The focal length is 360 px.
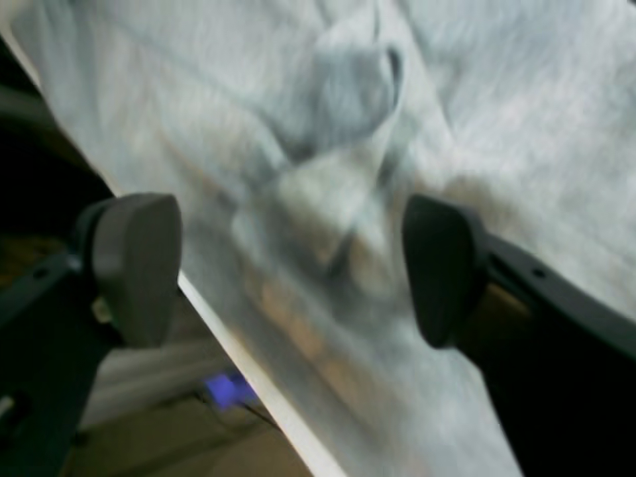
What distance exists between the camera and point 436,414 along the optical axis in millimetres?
162

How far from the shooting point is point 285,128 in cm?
19.8

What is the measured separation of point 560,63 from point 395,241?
0.088 m

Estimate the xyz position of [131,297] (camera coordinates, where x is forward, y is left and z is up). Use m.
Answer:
(0.076, 0.040, -0.013)

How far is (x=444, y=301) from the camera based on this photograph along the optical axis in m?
0.086

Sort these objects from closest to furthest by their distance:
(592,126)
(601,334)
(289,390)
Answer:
(601,334) < (592,126) < (289,390)

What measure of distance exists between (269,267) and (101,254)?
0.431ft

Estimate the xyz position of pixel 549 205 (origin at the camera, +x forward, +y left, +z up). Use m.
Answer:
(0.141, -0.085, 0.012)

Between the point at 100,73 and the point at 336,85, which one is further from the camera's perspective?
the point at 100,73

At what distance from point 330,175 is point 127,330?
122 millimetres

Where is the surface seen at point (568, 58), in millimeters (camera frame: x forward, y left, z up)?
(136, -89, 64)

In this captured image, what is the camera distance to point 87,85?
0.275 m

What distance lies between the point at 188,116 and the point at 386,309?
16.8 cm

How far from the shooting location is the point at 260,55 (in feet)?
0.668

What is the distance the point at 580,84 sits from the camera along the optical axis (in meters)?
0.135

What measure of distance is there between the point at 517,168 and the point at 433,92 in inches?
1.86

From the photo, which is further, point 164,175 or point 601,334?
point 164,175

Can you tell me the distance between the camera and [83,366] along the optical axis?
7.1 cm

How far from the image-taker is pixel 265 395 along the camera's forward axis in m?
0.216

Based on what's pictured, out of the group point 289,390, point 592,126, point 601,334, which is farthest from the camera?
point 289,390

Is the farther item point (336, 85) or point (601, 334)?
point (336, 85)

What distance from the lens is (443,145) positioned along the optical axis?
0.157 m

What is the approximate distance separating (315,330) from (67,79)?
28.8 cm
